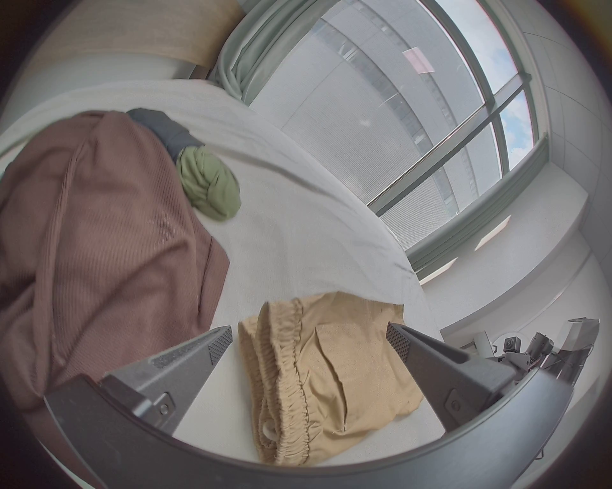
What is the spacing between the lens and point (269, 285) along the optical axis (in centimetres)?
21.6

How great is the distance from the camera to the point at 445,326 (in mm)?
1364

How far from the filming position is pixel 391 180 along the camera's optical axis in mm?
1302

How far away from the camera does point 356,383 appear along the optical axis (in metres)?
0.153

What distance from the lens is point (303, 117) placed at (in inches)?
37.70

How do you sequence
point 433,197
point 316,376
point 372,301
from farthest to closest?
point 433,197 → point 372,301 → point 316,376

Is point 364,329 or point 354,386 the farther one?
point 364,329

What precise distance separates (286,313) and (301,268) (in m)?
0.155

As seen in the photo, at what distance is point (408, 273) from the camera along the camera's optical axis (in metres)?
0.925

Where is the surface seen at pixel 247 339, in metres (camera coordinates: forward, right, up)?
(0.126, -0.051, -0.083)

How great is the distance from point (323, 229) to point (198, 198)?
29.8 centimetres

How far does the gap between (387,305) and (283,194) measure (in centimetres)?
38.3

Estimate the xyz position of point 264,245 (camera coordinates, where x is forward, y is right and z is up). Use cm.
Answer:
(25.3, -6.4, -0.2)

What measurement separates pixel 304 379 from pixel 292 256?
19.2 centimetres

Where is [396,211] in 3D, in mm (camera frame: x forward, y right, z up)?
(1395, 832, 302)

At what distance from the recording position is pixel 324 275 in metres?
0.313

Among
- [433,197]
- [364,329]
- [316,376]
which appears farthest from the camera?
[433,197]

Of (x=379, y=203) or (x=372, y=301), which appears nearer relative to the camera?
(x=372, y=301)

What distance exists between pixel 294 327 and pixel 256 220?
0.196m

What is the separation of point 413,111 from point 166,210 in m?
1.555

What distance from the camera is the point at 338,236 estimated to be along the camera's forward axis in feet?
1.526

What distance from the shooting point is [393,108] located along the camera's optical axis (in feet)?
2.938

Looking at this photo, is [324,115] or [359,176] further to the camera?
[359,176]
